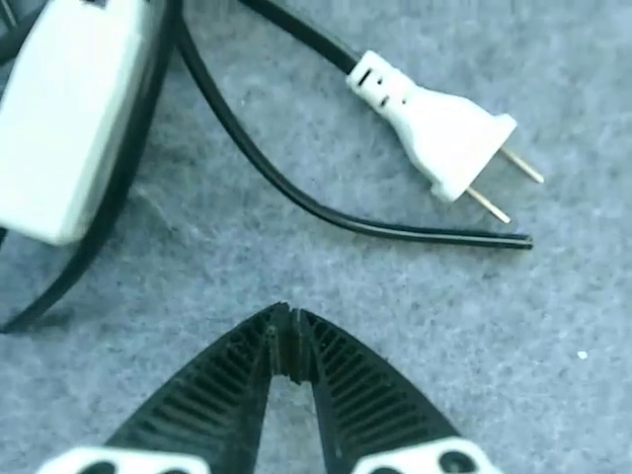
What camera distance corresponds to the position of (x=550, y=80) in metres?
0.125

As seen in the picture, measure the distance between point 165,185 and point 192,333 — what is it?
0.045m

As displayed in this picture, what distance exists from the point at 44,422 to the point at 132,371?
34 millimetres

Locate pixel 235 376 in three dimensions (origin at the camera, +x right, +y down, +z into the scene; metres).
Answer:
(-0.022, 0.030, 0.098)

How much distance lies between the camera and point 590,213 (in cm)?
12.8

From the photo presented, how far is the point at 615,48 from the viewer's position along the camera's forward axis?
0.404ft

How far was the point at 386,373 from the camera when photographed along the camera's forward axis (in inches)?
3.88

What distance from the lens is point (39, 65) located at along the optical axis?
0.313 ft

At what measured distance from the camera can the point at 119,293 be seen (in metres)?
0.135

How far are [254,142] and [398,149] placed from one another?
0.137 feet

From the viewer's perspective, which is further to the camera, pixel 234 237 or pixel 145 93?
pixel 234 237

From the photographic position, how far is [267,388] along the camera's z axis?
10.6 cm

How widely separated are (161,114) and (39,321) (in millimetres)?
74

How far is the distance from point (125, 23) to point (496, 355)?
12.9cm

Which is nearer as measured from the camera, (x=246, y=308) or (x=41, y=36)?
(x=41, y=36)

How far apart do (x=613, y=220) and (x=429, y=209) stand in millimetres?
52

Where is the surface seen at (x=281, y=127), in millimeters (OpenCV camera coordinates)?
(-15, -32, 129)

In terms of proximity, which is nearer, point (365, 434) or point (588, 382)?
point (365, 434)

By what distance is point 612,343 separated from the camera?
0.131 m

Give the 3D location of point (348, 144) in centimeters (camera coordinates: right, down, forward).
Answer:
(0.4, -2.7, 12.9)

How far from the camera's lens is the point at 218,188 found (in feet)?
0.427
